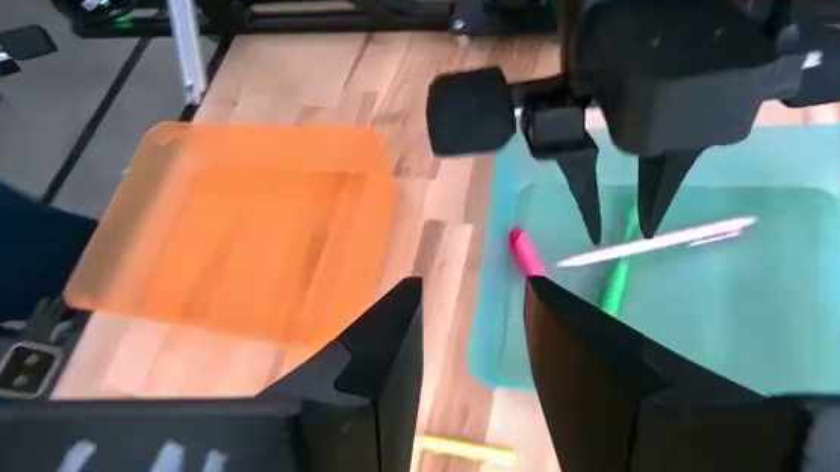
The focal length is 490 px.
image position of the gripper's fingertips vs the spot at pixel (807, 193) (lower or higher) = lower
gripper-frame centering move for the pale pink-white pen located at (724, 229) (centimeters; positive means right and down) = (20.6, 8.4)
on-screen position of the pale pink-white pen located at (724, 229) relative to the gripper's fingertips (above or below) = above
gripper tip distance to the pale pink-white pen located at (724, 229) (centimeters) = 32.7
